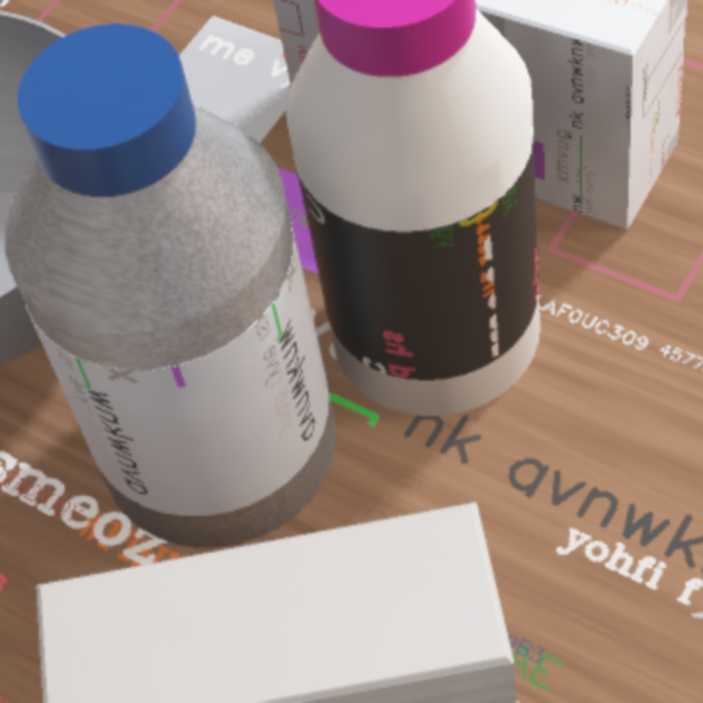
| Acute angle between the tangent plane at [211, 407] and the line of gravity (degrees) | 0 degrees |
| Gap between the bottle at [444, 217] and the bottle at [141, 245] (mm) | 6 mm |
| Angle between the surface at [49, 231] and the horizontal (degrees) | 58 degrees |
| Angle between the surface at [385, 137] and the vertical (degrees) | 27 degrees |
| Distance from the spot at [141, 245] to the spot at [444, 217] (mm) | 64 mm |
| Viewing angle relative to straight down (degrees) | 35 degrees |
